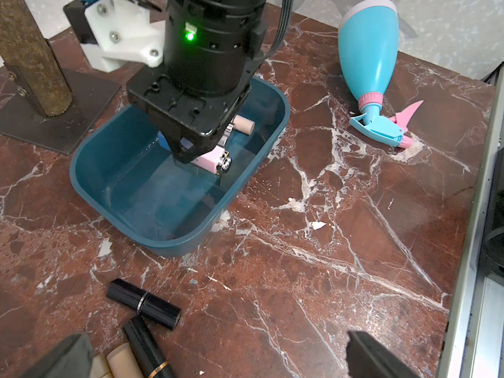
Question: If x were measured leftward from the right edge, which of the short black lipstick and the image centre would have the higher x, the centre or the object?
Answer: The object

Question: To push the short black lipstick off the farther of the photo's left and right edges, which side of it do I poke, right or left?
Answer: Left

